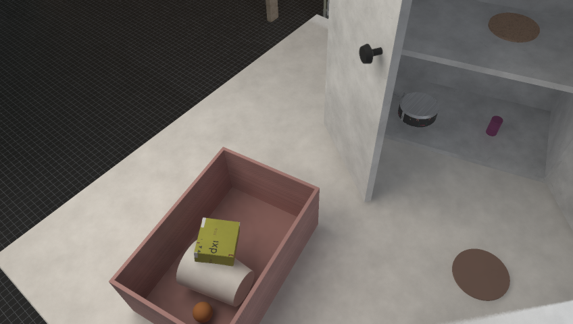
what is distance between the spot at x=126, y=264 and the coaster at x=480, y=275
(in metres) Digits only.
0.589

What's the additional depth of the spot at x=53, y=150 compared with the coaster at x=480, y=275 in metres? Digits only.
1.204

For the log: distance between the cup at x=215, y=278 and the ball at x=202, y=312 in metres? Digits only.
0.063

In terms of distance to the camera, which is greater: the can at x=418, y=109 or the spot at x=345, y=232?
can at x=418, y=109

